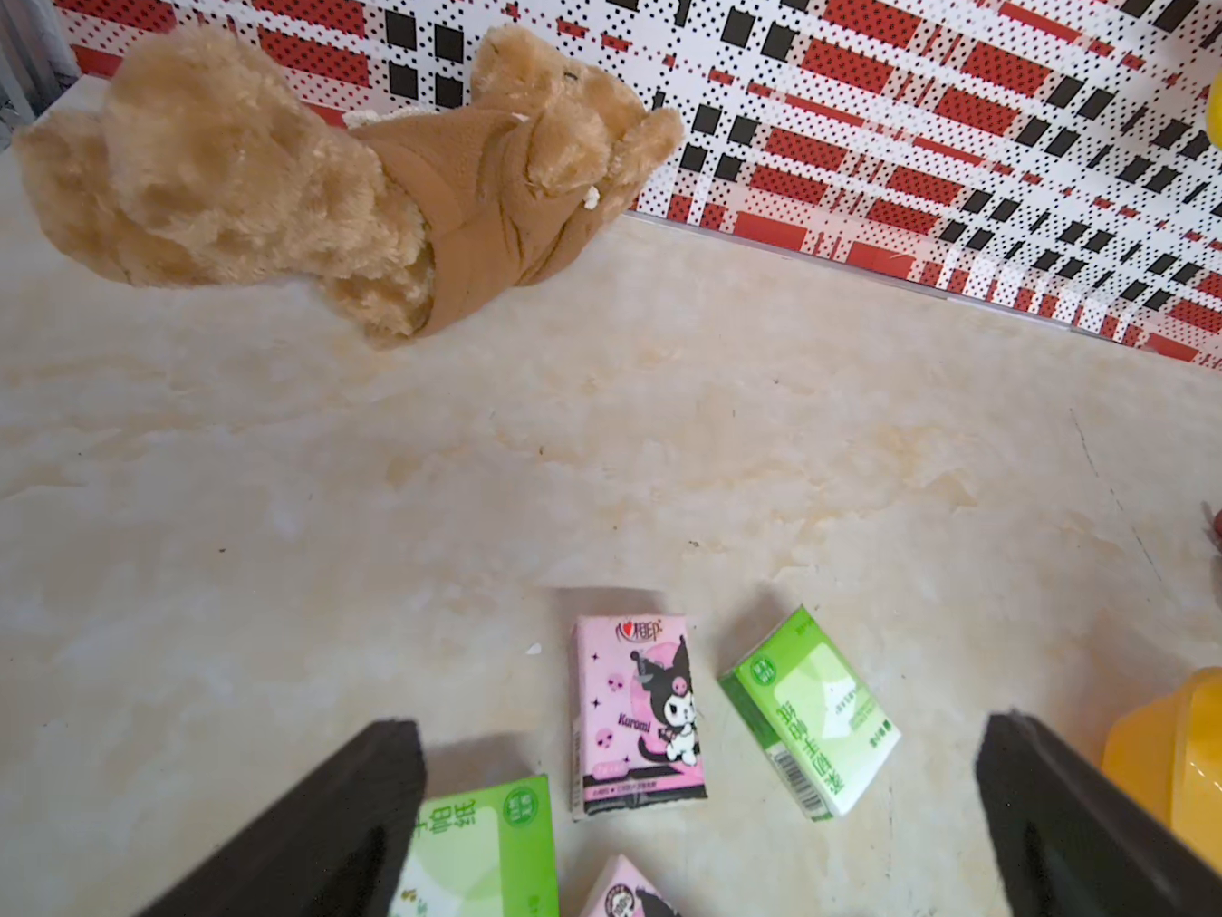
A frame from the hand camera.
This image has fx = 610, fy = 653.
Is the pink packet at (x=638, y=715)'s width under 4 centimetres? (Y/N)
N

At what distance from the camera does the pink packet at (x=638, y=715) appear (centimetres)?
25.9 centimetres

